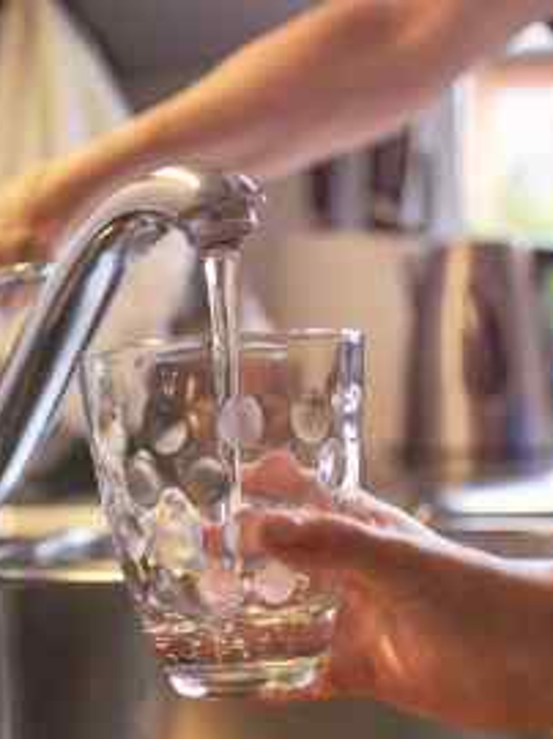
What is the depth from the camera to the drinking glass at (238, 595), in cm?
42.8
